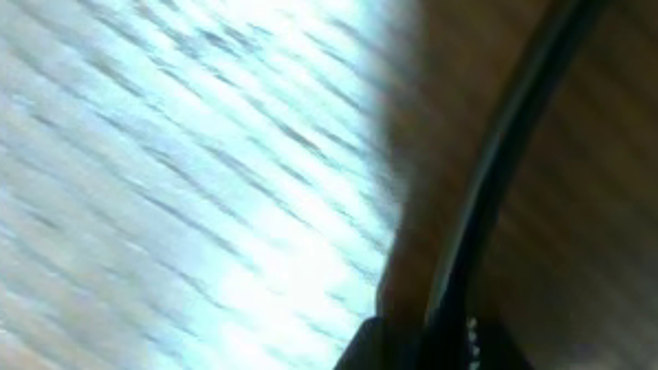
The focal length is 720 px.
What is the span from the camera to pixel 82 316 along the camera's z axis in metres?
0.11

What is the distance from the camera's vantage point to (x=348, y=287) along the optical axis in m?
0.10

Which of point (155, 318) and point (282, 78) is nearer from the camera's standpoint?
point (282, 78)

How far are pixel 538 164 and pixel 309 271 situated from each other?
3.4 centimetres

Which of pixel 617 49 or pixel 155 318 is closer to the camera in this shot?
pixel 617 49

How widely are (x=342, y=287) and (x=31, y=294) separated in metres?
0.05

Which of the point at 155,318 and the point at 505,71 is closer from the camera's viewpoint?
the point at 505,71

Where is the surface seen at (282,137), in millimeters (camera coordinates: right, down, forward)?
(-5, -6, 87)

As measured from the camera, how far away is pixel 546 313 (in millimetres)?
90

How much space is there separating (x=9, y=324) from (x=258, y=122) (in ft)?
0.18

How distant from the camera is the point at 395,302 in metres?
0.10

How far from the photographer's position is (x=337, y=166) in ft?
0.29

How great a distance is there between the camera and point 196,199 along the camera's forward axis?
9.5cm

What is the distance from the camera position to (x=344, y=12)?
3.03 inches

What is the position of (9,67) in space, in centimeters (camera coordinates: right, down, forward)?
(-3.8, -1.5, 9.2)

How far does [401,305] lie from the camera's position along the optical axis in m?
0.10

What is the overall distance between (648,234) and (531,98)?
0.02m

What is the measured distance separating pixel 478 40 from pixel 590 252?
0.03m

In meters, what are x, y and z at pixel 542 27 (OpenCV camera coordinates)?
(0.022, -0.016, 0.072)

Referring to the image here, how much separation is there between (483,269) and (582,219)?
14 mm

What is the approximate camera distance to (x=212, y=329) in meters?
0.11
